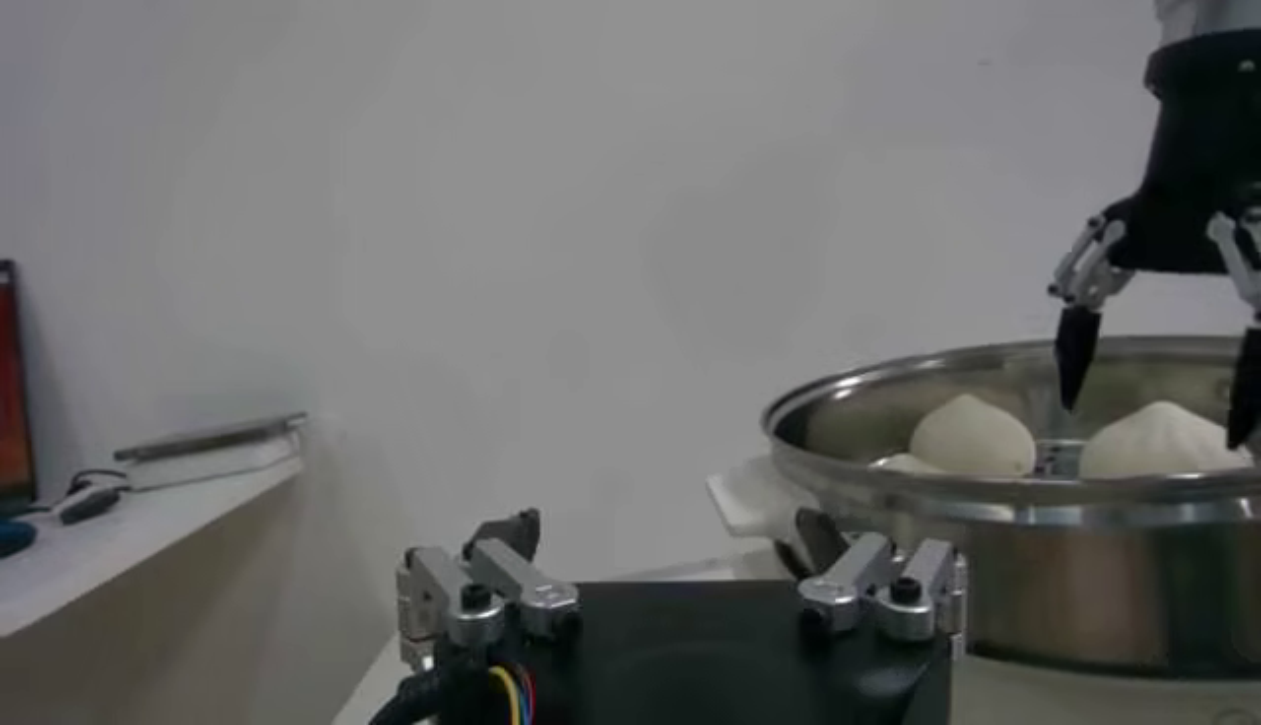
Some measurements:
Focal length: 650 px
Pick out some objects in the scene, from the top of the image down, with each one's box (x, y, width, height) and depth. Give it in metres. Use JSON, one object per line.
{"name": "black monitor", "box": [0, 260, 37, 258], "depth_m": 0.617}
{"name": "stainless steel steamer pot", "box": [763, 337, 498, 343], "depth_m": 0.215}
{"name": "white steamed bun", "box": [910, 394, 126, 83], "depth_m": 0.416}
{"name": "white steamed bun", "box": [1080, 402, 173, 77], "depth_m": 0.336}

